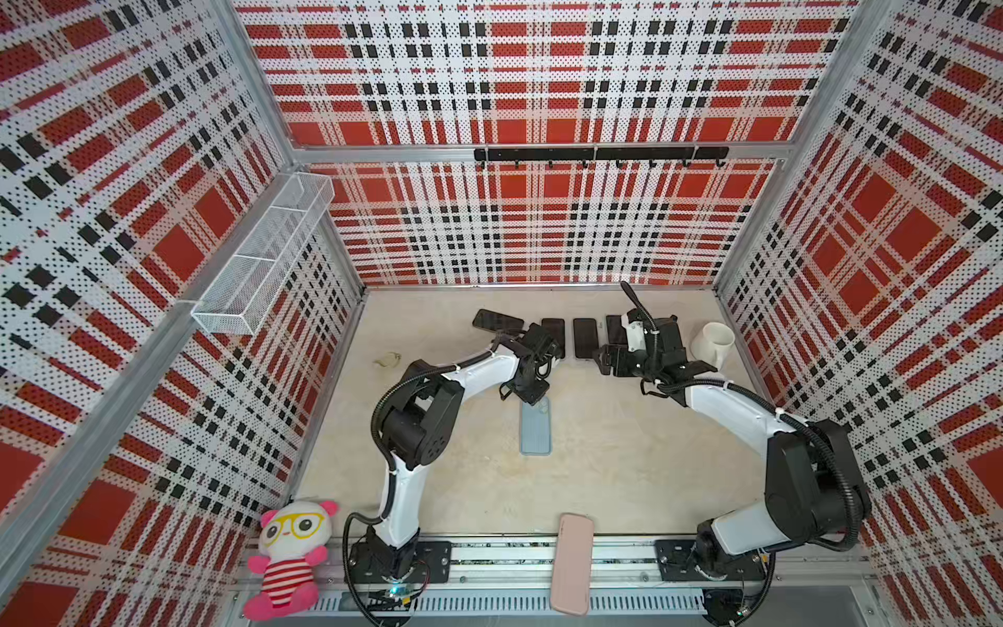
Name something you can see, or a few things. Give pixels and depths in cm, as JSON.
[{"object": "aluminium front rail", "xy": [490, 573], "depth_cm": 74.0}, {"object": "small beige tape ring", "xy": [392, 358], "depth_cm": 104.5}, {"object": "pink phone case", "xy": [574, 542], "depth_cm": 75.9}, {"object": "white wire mesh basket", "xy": [254, 277], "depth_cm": 72.8}, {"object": "pink plush toy", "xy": [295, 535], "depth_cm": 71.7}]
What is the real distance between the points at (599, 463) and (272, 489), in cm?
73.7
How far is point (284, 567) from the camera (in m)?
0.686
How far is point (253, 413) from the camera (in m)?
0.800
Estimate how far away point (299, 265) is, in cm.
96.9
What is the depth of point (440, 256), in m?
1.199
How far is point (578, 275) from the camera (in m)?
1.269
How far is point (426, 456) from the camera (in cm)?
53.8
